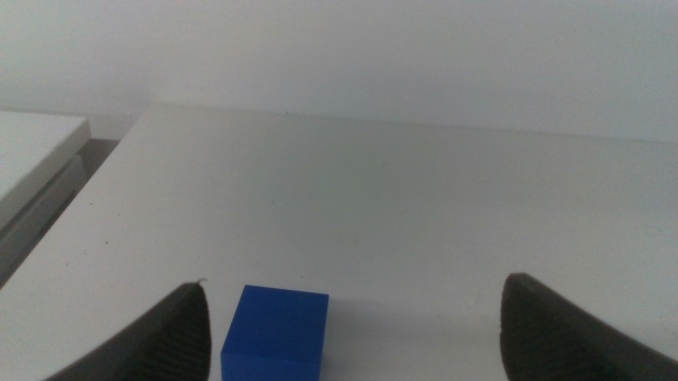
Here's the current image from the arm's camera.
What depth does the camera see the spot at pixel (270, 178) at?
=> 48.5cm
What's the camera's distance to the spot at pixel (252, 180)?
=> 48.1cm
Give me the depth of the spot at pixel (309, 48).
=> 57.7cm
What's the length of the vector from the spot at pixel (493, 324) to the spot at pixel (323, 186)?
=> 21.3cm
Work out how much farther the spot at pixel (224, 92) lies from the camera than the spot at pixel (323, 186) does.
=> 13.0cm
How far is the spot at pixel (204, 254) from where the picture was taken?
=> 38.2cm
